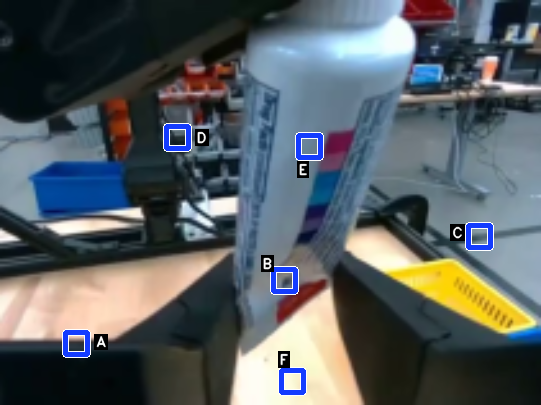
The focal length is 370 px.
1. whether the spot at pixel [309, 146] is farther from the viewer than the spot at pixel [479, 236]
No
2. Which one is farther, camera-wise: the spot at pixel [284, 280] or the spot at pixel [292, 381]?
The spot at pixel [292, 381]
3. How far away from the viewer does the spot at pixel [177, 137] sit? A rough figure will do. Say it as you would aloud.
Two thousand eighty-two millimetres
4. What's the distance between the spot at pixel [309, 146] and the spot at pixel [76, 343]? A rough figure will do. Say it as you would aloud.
Forty-one millimetres
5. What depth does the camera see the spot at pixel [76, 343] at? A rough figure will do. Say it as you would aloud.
Thirty-four millimetres
